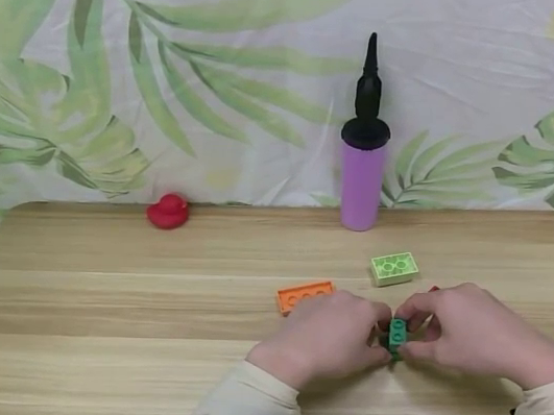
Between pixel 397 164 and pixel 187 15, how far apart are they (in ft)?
0.975

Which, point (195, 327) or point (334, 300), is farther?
point (195, 327)

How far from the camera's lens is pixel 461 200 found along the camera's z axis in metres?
0.648

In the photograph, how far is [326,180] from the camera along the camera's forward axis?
650 millimetres

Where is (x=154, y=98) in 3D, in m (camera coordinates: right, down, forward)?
(-0.116, -0.115, 0.507)

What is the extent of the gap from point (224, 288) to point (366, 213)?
198 mm

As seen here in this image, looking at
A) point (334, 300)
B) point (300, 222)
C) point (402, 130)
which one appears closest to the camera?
point (334, 300)

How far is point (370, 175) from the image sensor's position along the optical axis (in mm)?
569

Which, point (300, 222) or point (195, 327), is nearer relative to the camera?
point (195, 327)

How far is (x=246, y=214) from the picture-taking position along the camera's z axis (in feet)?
2.226

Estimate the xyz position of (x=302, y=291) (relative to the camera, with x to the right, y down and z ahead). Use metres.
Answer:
(0.029, 0.105, 0.569)

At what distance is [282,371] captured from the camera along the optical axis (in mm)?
395

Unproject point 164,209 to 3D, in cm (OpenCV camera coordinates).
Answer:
(-13.7, 0.3, 64.4)

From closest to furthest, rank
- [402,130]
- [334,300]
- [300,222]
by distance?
[334,300], [402,130], [300,222]

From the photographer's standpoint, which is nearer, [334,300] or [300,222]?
[334,300]

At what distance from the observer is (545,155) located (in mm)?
551

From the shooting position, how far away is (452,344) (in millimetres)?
413

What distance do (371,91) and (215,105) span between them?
0.159 meters

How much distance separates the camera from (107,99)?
50.5 cm

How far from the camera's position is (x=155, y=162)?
61.0cm

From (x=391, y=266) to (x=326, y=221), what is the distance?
12.8 centimetres

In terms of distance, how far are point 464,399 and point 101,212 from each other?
512mm

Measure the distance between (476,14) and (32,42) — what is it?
36.7 centimetres
